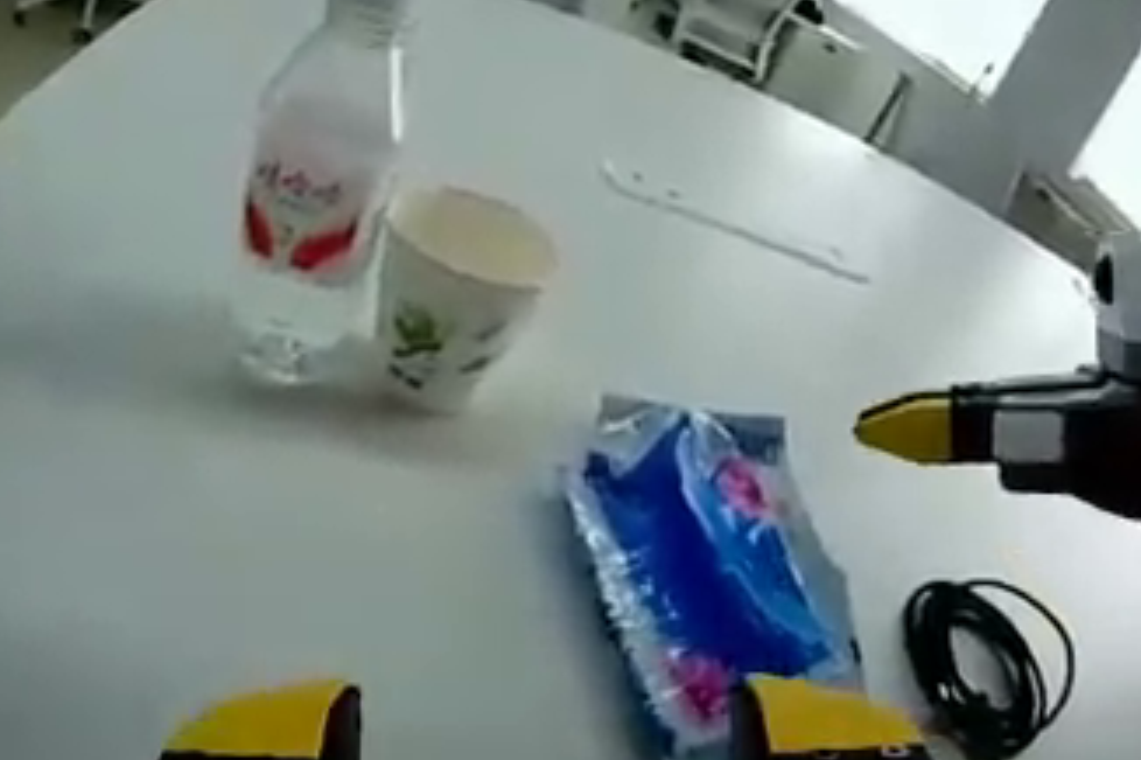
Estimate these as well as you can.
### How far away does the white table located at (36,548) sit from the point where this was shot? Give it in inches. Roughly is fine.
8 in or so.

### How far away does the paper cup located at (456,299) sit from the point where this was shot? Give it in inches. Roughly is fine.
11 in or so.

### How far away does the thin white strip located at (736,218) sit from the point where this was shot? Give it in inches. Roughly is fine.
26 in or so.

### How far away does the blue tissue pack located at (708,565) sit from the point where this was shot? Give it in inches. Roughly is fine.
11 in or so.

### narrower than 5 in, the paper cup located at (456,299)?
yes

